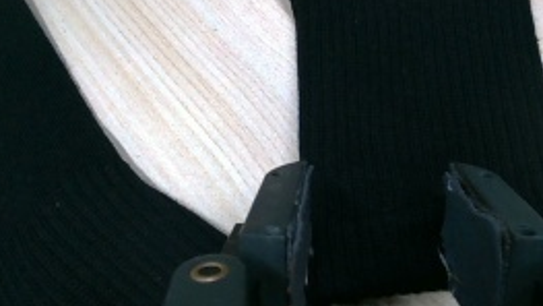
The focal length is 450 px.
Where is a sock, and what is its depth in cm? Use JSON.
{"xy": [424, 96], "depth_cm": 11.9}
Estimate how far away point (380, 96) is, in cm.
11.9
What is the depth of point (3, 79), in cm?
13.8
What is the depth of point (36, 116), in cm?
13.3
